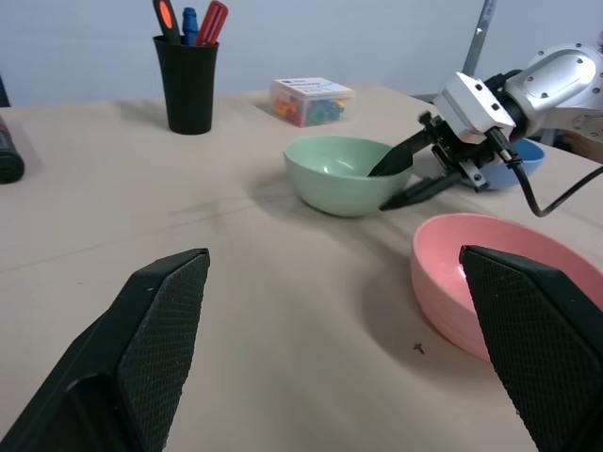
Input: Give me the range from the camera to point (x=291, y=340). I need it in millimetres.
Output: Approximately 248 millimetres
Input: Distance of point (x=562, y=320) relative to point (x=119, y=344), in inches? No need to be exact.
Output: Approximately 3 inches
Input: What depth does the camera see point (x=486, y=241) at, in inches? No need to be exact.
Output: Approximately 12 inches
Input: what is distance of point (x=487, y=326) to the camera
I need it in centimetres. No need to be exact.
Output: Approximately 9 centimetres
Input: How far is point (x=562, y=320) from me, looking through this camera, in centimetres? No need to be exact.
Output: Approximately 6 centimetres
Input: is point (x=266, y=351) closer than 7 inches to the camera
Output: No
